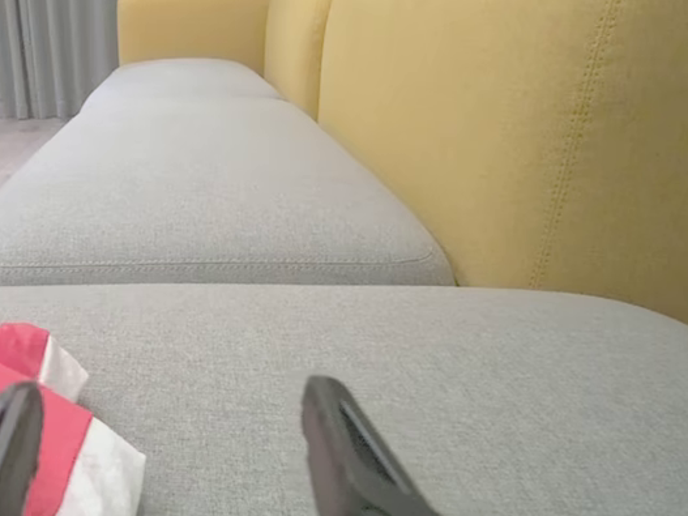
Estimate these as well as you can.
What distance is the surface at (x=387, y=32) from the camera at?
109.4 cm
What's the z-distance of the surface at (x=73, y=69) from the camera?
343.0 cm
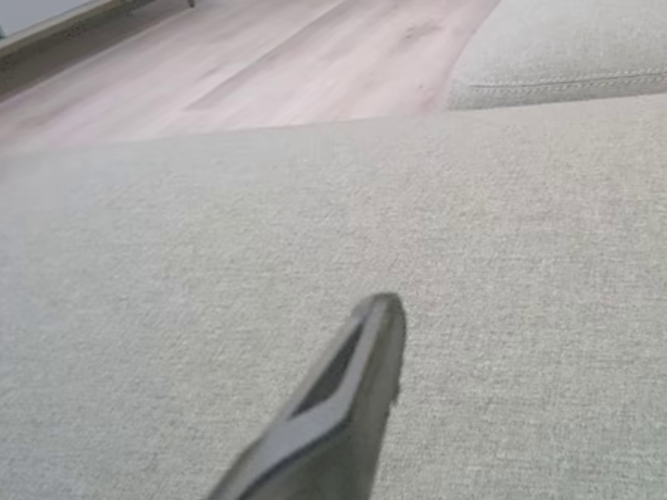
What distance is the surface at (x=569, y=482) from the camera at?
19.1 cm
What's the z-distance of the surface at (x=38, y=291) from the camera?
38.2 cm
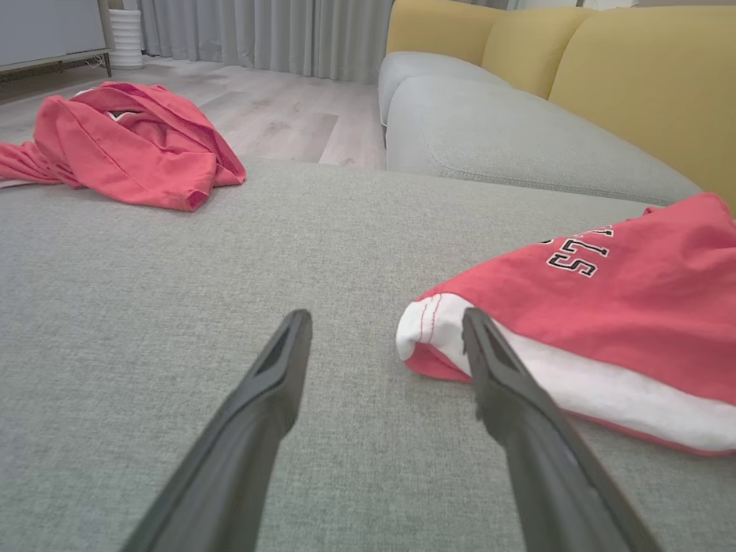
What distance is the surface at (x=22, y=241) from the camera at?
25.0 cm
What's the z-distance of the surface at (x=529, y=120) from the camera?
85.2 cm
